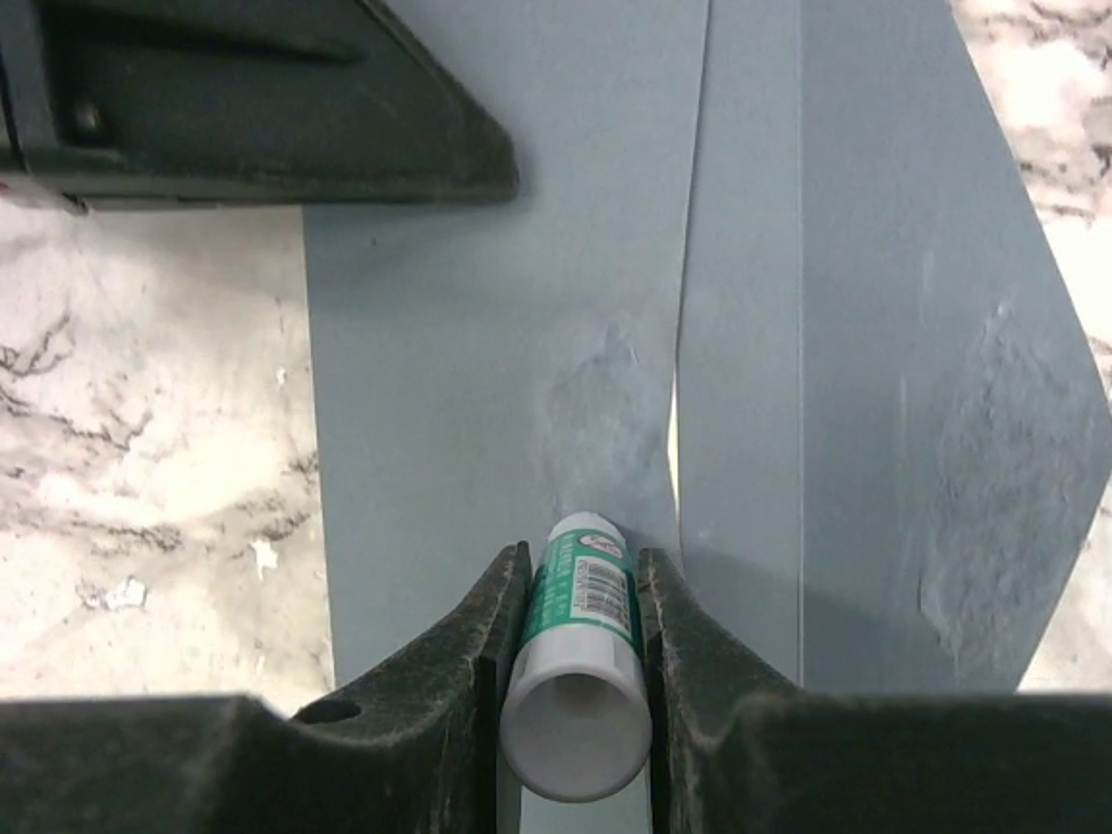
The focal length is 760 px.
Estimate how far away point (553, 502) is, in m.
0.171
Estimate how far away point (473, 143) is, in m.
0.150
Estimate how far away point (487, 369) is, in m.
0.170
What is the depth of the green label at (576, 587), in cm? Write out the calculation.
Real span ≈ 1.6 cm
Edges: (536, 584), (634, 593)
Apparent span = √((634 − 536)² + (593 − 584)²) = 98 px
Distance from the camera = focal length × real span ÷ apparent span = 760 × 1.6 ÷ 98 = 12.4 cm
